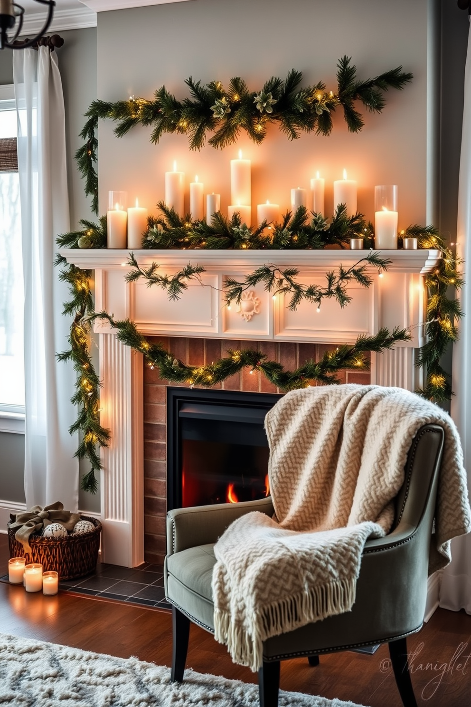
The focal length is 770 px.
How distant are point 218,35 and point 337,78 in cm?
58

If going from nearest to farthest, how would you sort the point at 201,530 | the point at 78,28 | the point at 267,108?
the point at 201,530
the point at 267,108
the point at 78,28

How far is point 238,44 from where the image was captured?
323 centimetres

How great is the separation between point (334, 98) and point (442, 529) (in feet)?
5.55

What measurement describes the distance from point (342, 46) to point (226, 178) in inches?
27.5

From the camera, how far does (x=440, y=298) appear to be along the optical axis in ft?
9.88

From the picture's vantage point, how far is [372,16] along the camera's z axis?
2975 millimetres

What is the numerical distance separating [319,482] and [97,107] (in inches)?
79.3

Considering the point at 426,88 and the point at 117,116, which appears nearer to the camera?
the point at 426,88

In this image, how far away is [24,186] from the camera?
386 centimetres

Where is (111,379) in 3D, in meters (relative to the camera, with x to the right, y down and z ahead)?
(-0.58, 0.12, 3.62)

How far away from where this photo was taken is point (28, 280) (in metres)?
3.89

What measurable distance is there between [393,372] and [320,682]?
3.84 ft

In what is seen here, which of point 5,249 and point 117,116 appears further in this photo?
point 5,249

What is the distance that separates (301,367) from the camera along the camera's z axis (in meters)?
3.21

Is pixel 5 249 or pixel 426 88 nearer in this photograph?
pixel 426 88

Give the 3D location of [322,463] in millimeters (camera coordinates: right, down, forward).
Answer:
(281, 355, 2510)

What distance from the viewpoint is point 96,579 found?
3516 millimetres

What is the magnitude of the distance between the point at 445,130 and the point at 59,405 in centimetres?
221

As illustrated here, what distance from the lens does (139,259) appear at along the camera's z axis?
3375 mm

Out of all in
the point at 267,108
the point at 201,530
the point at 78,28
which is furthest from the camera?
the point at 78,28

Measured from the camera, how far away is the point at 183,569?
2.40 metres

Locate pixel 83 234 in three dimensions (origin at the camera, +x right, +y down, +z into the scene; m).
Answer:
(-0.69, -0.54, 3.54)
